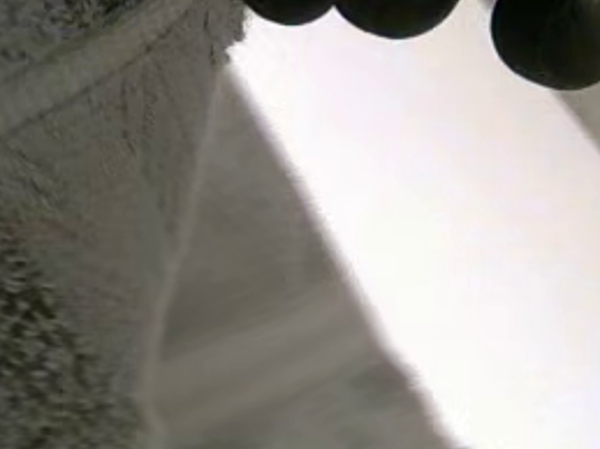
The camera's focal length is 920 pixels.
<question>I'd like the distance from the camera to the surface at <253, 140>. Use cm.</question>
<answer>Estimated at 53.9cm.</answer>
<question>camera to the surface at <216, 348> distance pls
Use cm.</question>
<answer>Approximately 46.7cm.</answer>
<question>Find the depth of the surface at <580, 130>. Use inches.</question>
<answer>Looks like 29.5in.</answer>
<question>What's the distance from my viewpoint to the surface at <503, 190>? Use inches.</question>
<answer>Its depth is about 25.7in.</answer>
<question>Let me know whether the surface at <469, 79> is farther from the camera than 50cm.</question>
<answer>yes</answer>
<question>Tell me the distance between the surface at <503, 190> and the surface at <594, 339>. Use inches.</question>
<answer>About 4.5in apart.</answer>
